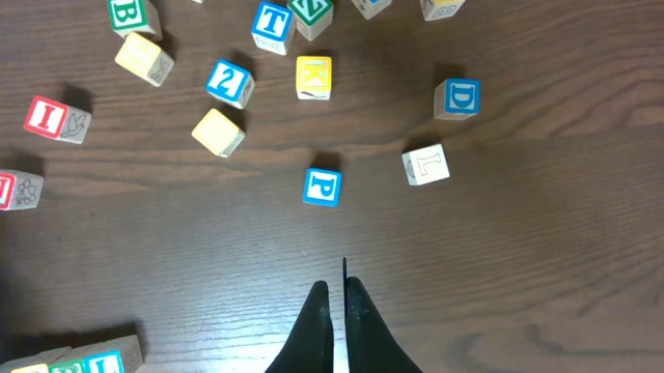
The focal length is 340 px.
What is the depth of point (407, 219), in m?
0.326
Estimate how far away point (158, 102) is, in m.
0.317
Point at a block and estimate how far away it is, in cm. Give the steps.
Pixel: (141, 57)
Endpoints: (136, 75), (155, 44)
Span in pixels = √((155 - 136)² + (75 - 44)²) = 36 px
Physical span ≈ 3.1 cm
Depth = focal length · physical span / span in pixels = 340 · 3.1 / 36 = 29.3 cm
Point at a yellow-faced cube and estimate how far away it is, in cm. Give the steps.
Pixel: (314, 66)
Endpoints: (314, 57), (314, 98)
Span in pixels = 98 - 57 = 41 px
Physical span ≈ 3.5 cm
Depth = focal length · physical span / span in pixels = 340 · 3.5 / 41 = 29.0 cm
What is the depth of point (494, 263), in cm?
32.9
